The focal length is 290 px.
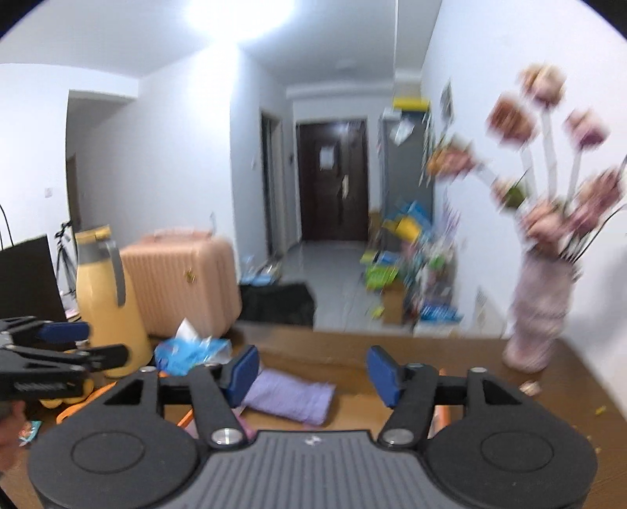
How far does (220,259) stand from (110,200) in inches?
141.57

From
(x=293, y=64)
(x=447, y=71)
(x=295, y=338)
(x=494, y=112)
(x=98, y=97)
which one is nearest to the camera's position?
(x=494, y=112)

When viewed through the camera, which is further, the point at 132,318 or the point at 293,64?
the point at 293,64

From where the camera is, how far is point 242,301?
133.1 cm

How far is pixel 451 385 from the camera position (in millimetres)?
83

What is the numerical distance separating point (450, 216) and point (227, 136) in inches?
85.06

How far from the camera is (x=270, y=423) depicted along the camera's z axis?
0.414 m

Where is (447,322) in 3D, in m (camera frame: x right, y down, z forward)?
(0.808, 0.240, 1.638)

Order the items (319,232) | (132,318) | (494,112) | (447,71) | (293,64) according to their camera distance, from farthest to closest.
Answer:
(319,232) → (293,64) → (447,71) → (132,318) → (494,112)

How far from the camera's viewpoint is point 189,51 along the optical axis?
2.145 meters

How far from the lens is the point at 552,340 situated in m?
0.439

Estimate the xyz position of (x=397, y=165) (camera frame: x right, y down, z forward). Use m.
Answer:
(0.838, -1.193, 2.709)

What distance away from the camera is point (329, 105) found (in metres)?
4.113

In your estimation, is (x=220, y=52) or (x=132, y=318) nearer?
(x=132, y=318)

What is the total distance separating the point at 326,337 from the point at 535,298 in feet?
1.524

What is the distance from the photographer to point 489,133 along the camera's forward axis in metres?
1.083

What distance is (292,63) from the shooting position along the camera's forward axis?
293.7cm

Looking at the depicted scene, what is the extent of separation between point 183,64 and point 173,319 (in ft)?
10.545

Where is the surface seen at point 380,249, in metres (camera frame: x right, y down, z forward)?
(0.739, -0.384, 3.212)

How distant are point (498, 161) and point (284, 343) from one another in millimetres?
1197

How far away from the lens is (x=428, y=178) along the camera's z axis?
267.4 centimetres

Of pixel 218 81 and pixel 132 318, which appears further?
pixel 218 81

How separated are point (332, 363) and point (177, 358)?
11.67 inches
